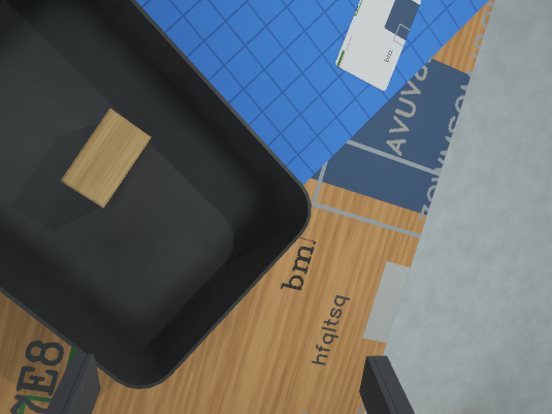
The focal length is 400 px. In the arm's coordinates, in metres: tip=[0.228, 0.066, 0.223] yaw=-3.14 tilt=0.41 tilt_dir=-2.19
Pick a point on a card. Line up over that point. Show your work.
Card: at (378, 31)
Where the gripper would land: (162, 241)
Offset right in the picture ≈ 0.190 m
Offset up in the picture ≈ 0.179 m
Picture right, in the arm's axes = (cos(yaw), sin(yaw)) = (cos(-3.14), sin(-3.14)) = (-1.000, -0.002)
Picture up, in the arm's axes = (-sin(yaw), cos(yaw)) = (0.002, -1.000)
Move = offset right × picture right + offset up × picture up = 0.190 × (-1.000, -0.002) + 0.179 × (0.002, -1.000) = (-0.190, -0.179) m
New position = tip + move = (0.228, 0.066) + (-0.190, -0.179) = (0.038, -0.113) m
Distance to move = √((-0.190)² + (-0.179)²) = 0.261 m
Lined up already (within 0.02 m)? 0.261 ≥ 0.02, so no
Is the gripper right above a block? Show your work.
Block: at (106, 158)
Where the gripper would land: (162, 241)
Offset right in the picture ≈ -0.039 m
Offset up in the picture ≈ 0.065 m
Picture right, in the arm's axes = (cos(yaw), sin(yaw)) = (cos(-3.14), sin(-3.14)) = (-1.000, -0.002)
Picture up, in the arm's axes = (-sin(yaw), cos(yaw)) = (0.002, -1.000)
Move = offset right × picture right + offset up × picture up = -0.039 × (-1.000, -0.002) + 0.065 × (0.002, -1.000) = (0.039, -0.065) m
New position = tip + move = (0.228, 0.066) + (0.039, -0.065) = (0.267, 0.001) m
Distance to move = √(0.039² + (-0.065)²) = 0.076 m
Lined up (within 0.02 m)? 0.076 ≥ 0.02, so no
